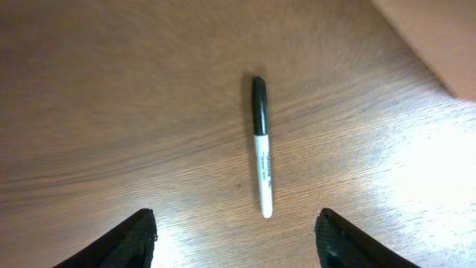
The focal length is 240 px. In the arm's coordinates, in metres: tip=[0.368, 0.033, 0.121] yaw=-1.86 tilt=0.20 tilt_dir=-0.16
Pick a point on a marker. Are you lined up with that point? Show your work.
Marker: at (258, 100)
Where the gripper would land: (241, 135)
Gap right in the picture ≈ 0.014 m
Gap up in the picture ≈ 0.033 m
Picture right, in the arm's axes = (cos(yaw), sin(yaw)) = (cos(-1.86), sin(-1.86)) = (-0.285, -0.958)
Picture up, in the arm's axes = (-sin(yaw), cos(yaw)) = (0.958, -0.285)
Move = gap right * picture right + gap up * picture up = 0.014 * (-0.285, -0.958) + 0.033 * (0.958, -0.285) = (0.028, -0.023) m
New position = tip + move = (0.368, 0.033) + (0.028, -0.023) = (0.396, 0.010) m
Distance to move = sqrt(0.028^2 + (-0.023)^2) = 0.036 m
Lined up (within 0.02 m)? 0.036 >= 0.02, so no
